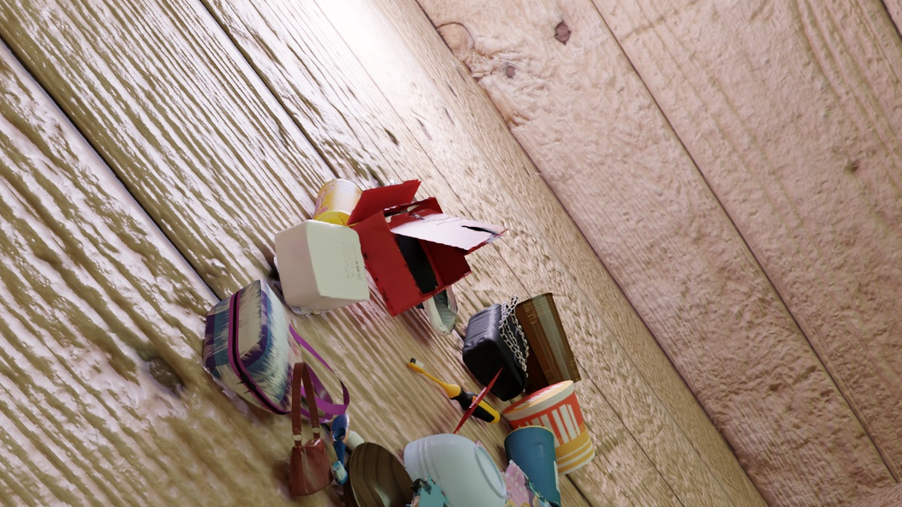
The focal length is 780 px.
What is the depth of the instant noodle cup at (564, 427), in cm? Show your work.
Edge pixels: (534, 391), (572, 472)
True span ~ 14.4 cm
Apparent span = sqrt((572 - 534)**2 + (472 - 391)**2) = 89 px
Distance from the camera = focal length * true span / apparent span = 780 * 14.4 / 89 = 126.2 cm
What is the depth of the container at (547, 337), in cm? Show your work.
Edge pixels: (531, 298), (553, 384)
True span ~ 16.4 cm
Apparent span = sqrt((553 - 531)**2 + (384 - 298)**2) = 89 px
Distance from the camera = focal length * true span / apparent span = 780 * 16.4 / 89 = 143.7 cm
